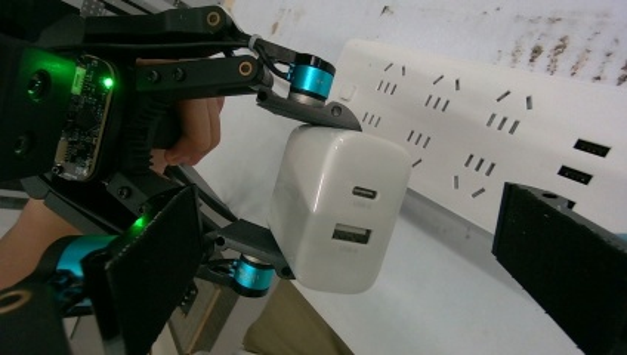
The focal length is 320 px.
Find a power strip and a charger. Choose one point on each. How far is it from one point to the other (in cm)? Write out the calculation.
Power strip: at (479, 126), depth ≈ 18.3 cm
Charger: at (336, 206), depth ≈ 7.8 cm
Difference in the image plane ≈ 9.7 cm
Depth difference = 18.3 - 7.8 = 10.5 cm
Straight-line distance = √(difference in the image plane² + depth difference²) = √(9.7² + 10.5²) = 14.3 cm
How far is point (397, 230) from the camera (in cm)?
23.7
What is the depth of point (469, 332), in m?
0.192
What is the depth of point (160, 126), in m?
0.164
